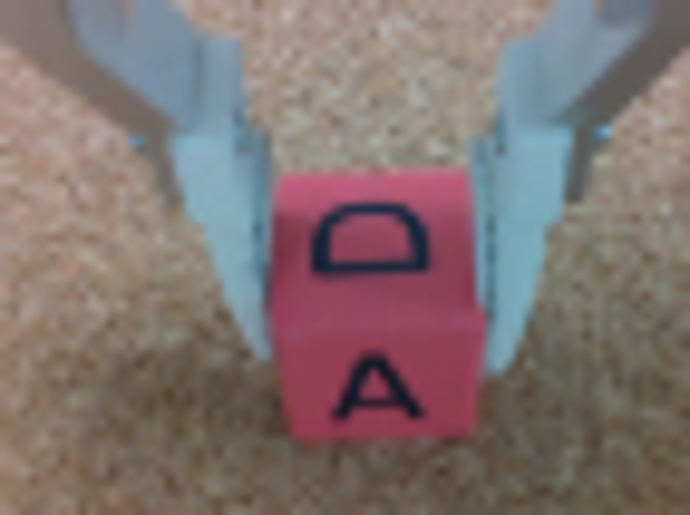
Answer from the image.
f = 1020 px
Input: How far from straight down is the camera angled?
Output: 39°
